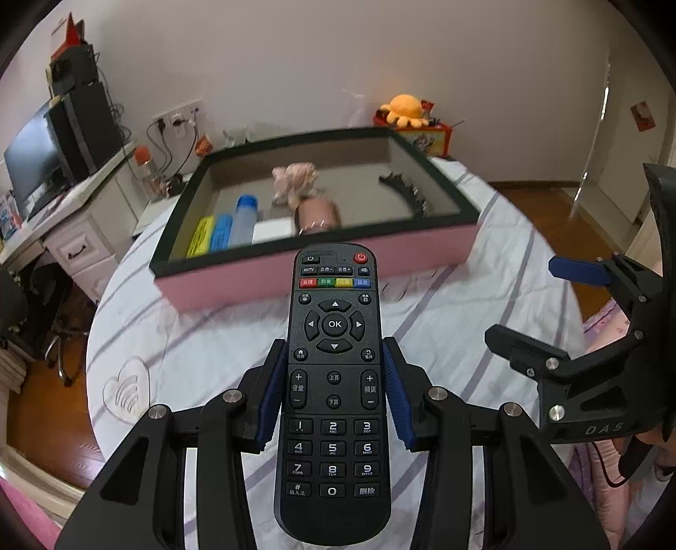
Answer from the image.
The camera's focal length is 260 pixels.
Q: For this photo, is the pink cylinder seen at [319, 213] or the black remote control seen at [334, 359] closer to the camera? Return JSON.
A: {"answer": "black remote control"}
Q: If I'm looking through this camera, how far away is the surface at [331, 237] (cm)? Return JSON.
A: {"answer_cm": 18.5}
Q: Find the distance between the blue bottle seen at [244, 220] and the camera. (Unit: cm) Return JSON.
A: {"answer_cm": 25.1}
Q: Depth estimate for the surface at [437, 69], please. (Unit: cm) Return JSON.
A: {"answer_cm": 92.2}
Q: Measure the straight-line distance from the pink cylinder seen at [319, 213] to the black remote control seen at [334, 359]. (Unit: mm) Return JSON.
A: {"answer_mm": 144}
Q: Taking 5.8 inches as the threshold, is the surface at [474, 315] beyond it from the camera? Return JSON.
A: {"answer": true}
